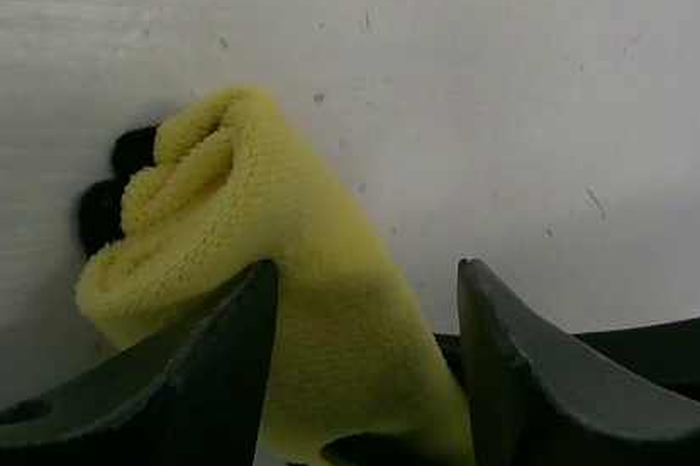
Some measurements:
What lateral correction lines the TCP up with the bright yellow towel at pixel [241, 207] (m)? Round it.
left by 0.02 metres
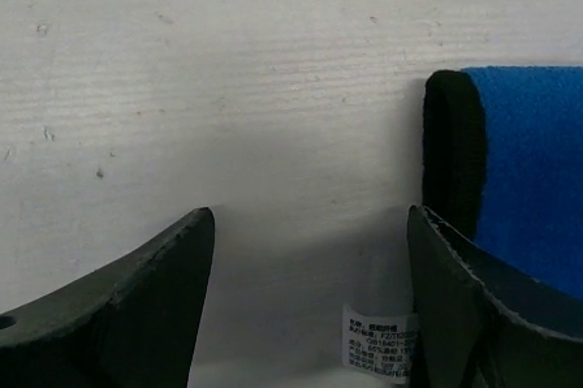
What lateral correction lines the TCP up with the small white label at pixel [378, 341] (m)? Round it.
right by 0.02 metres
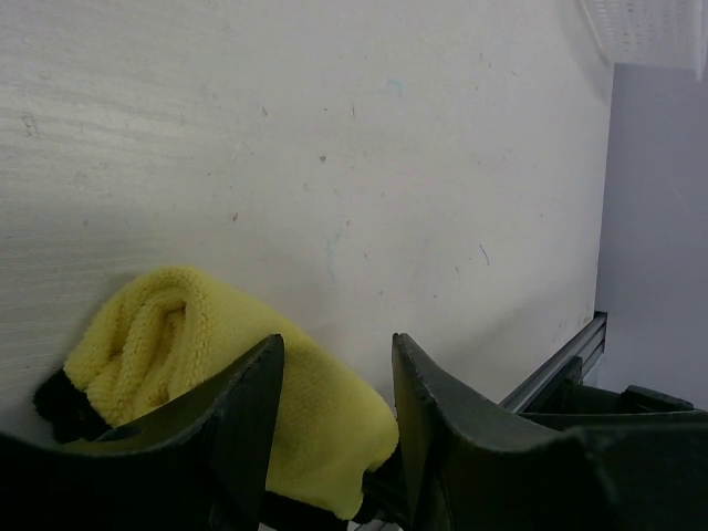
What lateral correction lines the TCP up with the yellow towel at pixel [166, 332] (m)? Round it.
left by 0.05 metres
